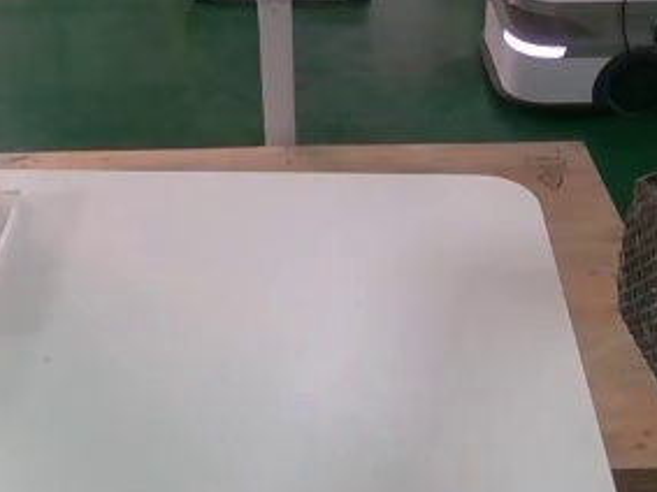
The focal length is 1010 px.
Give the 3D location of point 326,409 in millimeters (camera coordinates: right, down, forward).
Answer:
(-3, 120, 767)

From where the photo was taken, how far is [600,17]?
2393mm

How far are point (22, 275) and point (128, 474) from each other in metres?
0.241

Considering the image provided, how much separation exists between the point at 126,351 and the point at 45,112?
2082 mm

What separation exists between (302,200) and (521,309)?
233mm

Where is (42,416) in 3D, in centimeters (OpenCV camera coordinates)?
(-21.1, 12.5, 74.3)

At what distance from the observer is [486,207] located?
3.216ft

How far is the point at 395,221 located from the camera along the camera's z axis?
95.5 centimetres

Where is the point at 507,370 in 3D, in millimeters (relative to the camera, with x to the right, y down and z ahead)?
(137, 95, 811)

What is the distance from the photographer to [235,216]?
3.099 feet

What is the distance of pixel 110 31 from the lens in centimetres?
312.6

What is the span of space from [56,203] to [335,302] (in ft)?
0.952

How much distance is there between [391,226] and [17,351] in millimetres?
355

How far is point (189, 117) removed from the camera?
2.766 metres

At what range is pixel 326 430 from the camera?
2.464 ft

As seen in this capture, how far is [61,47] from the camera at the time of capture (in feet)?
9.957

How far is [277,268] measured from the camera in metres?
0.893
